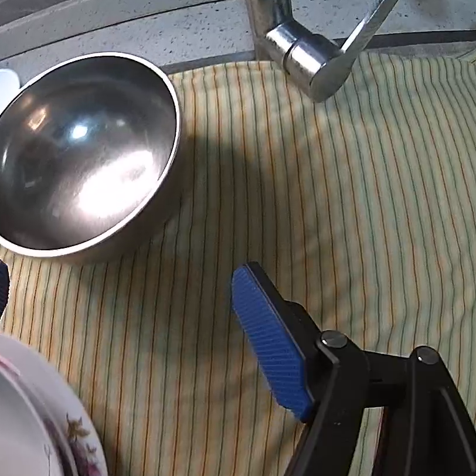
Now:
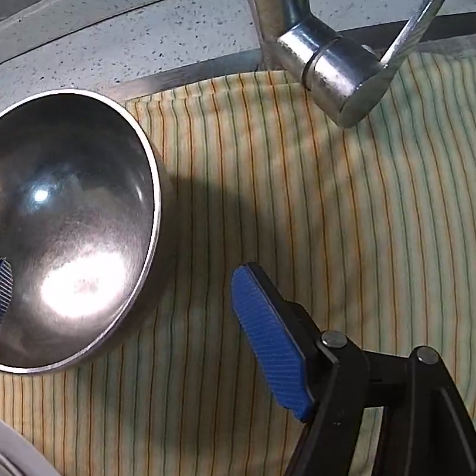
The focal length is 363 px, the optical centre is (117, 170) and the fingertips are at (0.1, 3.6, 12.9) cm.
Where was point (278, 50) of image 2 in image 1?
[265, 43]
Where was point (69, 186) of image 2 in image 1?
[101, 127]
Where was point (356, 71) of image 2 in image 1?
[322, 54]
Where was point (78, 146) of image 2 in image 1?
[113, 97]
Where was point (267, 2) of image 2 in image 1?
[259, 5]
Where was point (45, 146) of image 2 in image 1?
[84, 96]
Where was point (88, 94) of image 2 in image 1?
[127, 56]
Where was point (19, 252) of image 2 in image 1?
[53, 175]
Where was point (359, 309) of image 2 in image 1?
[329, 234]
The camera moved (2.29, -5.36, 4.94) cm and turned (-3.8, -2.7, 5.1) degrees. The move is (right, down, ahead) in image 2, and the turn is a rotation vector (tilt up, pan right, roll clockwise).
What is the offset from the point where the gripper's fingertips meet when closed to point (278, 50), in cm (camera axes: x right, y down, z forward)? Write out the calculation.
Same point in image 1: (265, 43)
Lens distortion: too large to triangulate
Depth ≈ 18.5 cm
Right of the camera ≈ 9.2 cm
Down from the camera ≈ -6.8 cm
Offset = (right, down, depth) - fingertips = (9.2, -6.8, 18.5) - (0.1, 3.6, 12.9) = (9.1, -10.4, 5.6) cm
If I closed now, would that point be between the fingertips? no
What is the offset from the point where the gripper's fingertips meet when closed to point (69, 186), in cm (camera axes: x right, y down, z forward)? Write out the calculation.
Same point in image 1: (101, 127)
Lens distortion: small
With the camera's turn undone = (101, 127) rotated by (3.8, 2.7, -5.1) degrees = (113, 103)
Shift in y = 103 - 186 = -83 px
Pixels from centre = 103 - 170 = -67 px
Depth = (focal length * move down - pixels from centre * move ahead) / shift = (363 * (-5.36) - (-67) * 4.94) / (-83) = (-1945.68 - (-330.98)) / (-83) = -1614.7 / (-83) = 19.5 cm
Right of the camera = (x - centre x) * depth / focal length = (69 - 117) * 19.5 / 363 = -2.6 cm
Down from the camera = (y - centre y) * depth / focal length = (186 - 170) * 19.5 / 363 = 0.9 cm
Offset = (right, down, depth) - fingertips = (-2.6, 0.9, 19.5) - (0.1, 3.6, 12.9) = (-2.7, -2.7, 6.6) cm
If I closed now, would that point be between the fingertips? no
